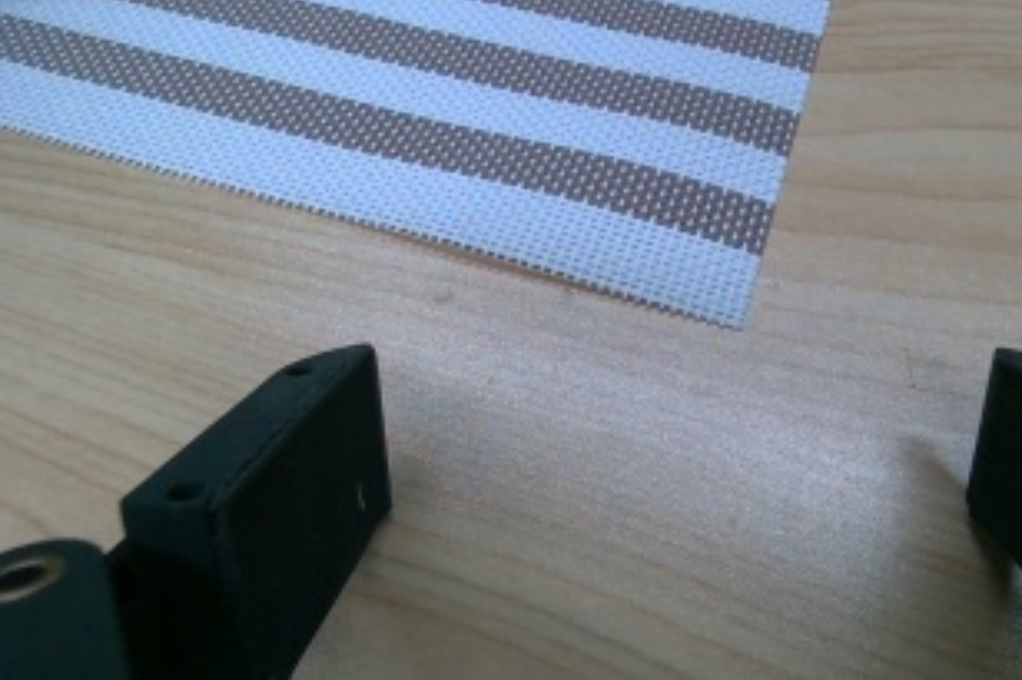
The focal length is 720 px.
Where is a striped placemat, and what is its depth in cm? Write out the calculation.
Location: (515, 97)
Endpoints: (21, 131), (791, 131)
Apparent size = 791 − 21 = 770 px
Real size ≈ 14.3 cm
Depth = focal length × real size ÷ apparent size = 720 × 14.3 ÷ 770 = 13.4 cm
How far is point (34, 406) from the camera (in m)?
0.106
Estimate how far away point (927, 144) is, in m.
0.132
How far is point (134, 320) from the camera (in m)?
0.113
